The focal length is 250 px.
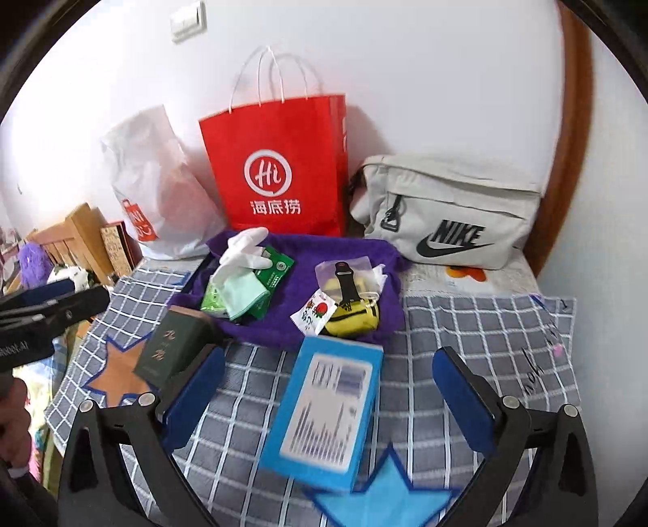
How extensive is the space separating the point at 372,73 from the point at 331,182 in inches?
8.98

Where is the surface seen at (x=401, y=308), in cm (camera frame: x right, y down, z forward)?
(9.9, 4.4, 33.0)

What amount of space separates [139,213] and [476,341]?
0.608 metres

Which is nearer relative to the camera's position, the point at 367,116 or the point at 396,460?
the point at 396,460

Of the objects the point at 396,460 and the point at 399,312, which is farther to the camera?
the point at 399,312

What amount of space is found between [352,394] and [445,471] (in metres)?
0.141

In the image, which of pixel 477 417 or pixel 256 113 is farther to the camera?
pixel 256 113

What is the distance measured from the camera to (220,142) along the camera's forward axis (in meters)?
0.346

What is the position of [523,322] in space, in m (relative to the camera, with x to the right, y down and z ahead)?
(0.320, 0.076, 0.313)

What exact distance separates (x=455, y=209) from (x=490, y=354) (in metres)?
0.227

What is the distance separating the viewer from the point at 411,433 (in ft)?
0.759

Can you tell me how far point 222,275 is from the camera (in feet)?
1.159

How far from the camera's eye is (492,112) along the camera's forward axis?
327mm

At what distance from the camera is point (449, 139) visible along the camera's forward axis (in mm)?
392

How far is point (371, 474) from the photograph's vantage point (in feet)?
0.662

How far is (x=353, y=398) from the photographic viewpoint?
8.57 inches

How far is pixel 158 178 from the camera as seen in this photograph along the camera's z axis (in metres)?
0.331
